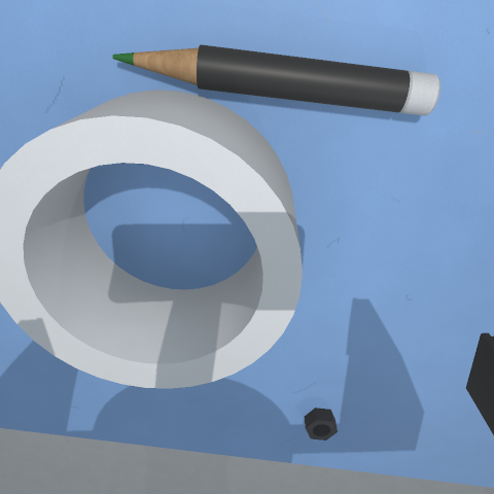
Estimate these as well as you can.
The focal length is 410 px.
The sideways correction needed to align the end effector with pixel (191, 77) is 0.5 inches to the left.
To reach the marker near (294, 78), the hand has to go right.
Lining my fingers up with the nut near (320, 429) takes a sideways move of 1.6 inches to the right.
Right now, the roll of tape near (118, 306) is 3.9 inches from the gripper tips.
